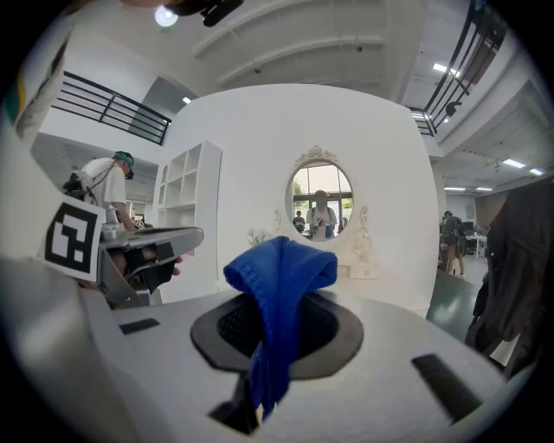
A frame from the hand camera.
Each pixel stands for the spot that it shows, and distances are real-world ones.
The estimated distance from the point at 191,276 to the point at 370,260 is 137.1 centimetres.
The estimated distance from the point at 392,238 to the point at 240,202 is 118.6 centimetres.
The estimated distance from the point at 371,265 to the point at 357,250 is 14.4 centimetres.
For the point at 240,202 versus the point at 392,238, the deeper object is the point at 240,202.
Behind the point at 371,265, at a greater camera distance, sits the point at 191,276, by 36.6 centimetres.
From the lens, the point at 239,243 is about 110.8 centimetres away.
